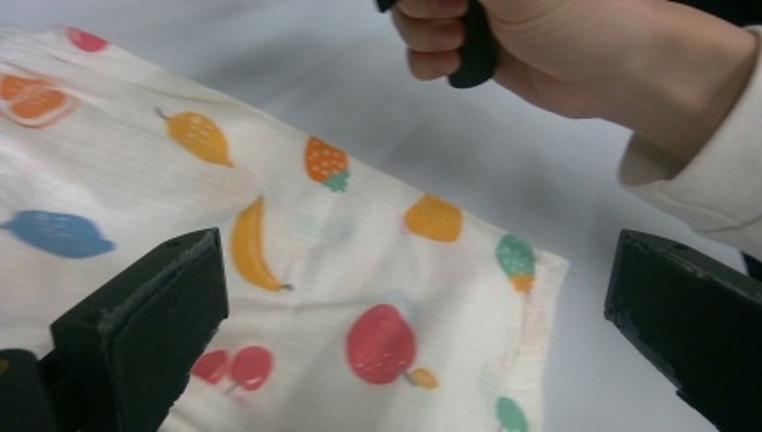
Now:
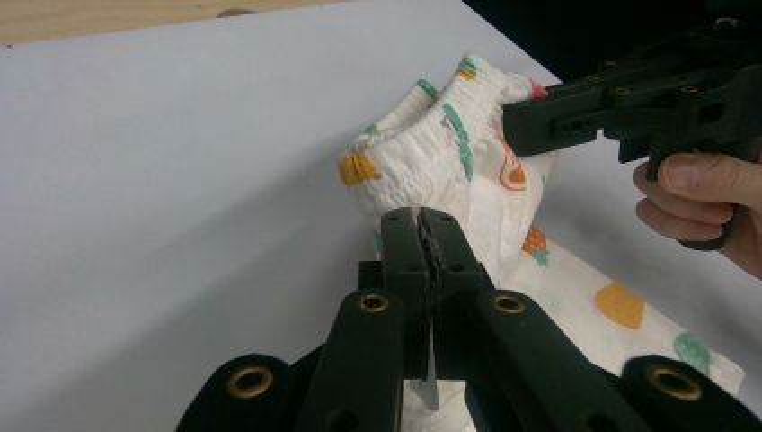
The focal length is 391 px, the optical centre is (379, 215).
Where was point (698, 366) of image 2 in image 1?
[522, 267]
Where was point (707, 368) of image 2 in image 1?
[532, 267]
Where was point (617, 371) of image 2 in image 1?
[417, 290]
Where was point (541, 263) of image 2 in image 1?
[337, 189]
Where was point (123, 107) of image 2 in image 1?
out of view
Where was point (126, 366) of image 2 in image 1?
out of view
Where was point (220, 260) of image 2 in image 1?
out of view
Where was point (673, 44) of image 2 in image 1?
out of view
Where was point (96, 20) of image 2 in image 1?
out of view
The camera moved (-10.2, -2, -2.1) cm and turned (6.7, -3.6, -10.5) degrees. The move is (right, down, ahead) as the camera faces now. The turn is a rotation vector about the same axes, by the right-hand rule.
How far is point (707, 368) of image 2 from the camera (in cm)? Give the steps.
Same point in image 1: (532, 267)
Lens distortion: small
With the camera's turn undone = (532, 267) rotated by (-6.7, 3.6, 10.5) degrees = (548, 347)
Disparity in x = 548 - 707 = -159 px
Pixels from centre = 548 - 379 = 169 px
Depth = (focal length × move right - pixels from centre × move ahead) / disparity = (391 × (-10.2) - 169 × (-2.1)) / (-159) = (-3988.2 - (-354.9)) / (-159) = -3633.3 / (-159) = 22.9 cm
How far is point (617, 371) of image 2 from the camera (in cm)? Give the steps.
Same point in image 1: (417, 290)
Lens distortion: small
With the camera's turn undone = (417, 290) rotated by (-6.7, 3.6, 10.5) degrees = (424, 347)
Disparity in x = 424 - 617 = -193 px
Pixels from centre = 424 - 379 = 45 px
Depth = (focal length × move right - pixels from centre × move ahead) / disparity = (391 × (-10.2) - 45 × (-2.1)) / (-193) = (-3988.2 - (-94.5)) / (-193) = -3893.7 / (-193) = 20.2 cm
